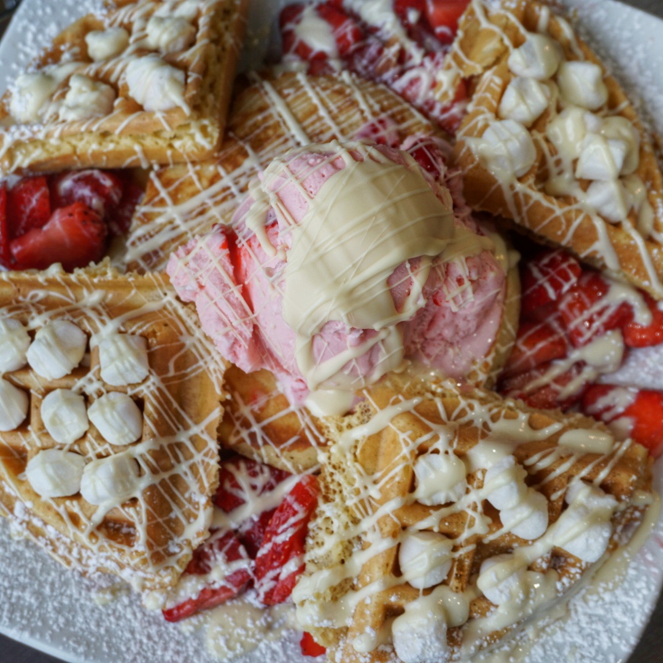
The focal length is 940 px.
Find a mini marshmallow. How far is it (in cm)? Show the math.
Position in the image: (425, 558)
Edge pixels: (415, 587), (434, 532)
Size in the image = √((434 − 415)² + (587 − 532)²) = 58 px
True size ≈ 1.4 cm
Depth = focal length × true size / size in the image = 940 × 1.4 / 58 = 22.7 cm
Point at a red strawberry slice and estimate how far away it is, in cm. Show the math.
Position in the image: (285, 543)
Edge pixels: (266, 604), (308, 474)
Size in the image = √((308 − 266)² + (604 − 474)²) = 137 px
True size ≈ 3.5 cm
Depth = focal length × true size / size in the image = 940 × 3.5 / 137 = 24.0 cm
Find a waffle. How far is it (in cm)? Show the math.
Position in the image: (159, 396)
Edge pixels: (23, 274), (174, 581)
Size in the image = √((174 − 23)² + (581 − 274)²) = 342 px
True size ≈ 8.8 cm
Depth = focal length × true size / size in the image = 940 × 8.8 / 342 = 24.2 cm
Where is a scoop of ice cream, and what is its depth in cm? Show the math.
Position in the image: (347, 273)
Edge pixels: (168, 270), (504, 273)
Size in the image = √((504 − 168)² + (273 − 270)²) = 336 px
True size ≈ 7.8 cm
Depth = focal length × true size / size in the image = 940 × 7.8 / 336 = 21.8 cm
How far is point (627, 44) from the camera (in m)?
0.270
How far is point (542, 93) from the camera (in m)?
0.249
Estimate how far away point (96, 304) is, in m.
0.243
